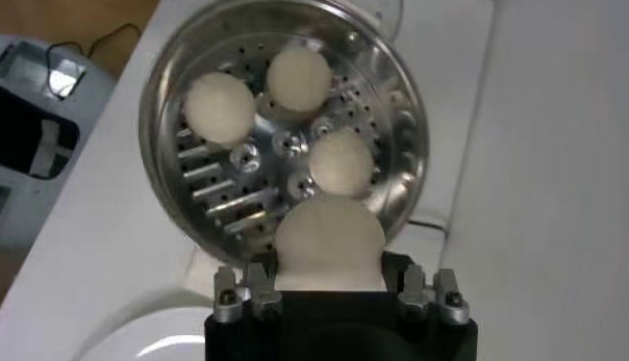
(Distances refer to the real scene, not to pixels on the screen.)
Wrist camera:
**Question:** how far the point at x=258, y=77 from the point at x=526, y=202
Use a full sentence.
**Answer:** The point at x=258, y=77 and the point at x=526, y=202 sit about 40.9cm from each other.

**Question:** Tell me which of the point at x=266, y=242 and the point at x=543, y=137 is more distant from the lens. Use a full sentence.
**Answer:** Of the point at x=266, y=242 and the point at x=543, y=137, the one farther from the camera is the point at x=543, y=137.

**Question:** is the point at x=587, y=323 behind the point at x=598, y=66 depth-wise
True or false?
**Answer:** false

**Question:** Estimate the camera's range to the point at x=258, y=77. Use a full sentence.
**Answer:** The camera is separated from the point at x=258, y=77 by 41.1cm.

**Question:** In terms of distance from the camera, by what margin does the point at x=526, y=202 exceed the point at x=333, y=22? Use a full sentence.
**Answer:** The depth of the point at x=526, y=202 exceeds that of the point at x=333, y=22 by 9.6cm.

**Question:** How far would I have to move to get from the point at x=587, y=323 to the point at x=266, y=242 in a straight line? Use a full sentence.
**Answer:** distance from the point at x=587, y=323 to the point at x=266, y=242 is roughly 35.2cm

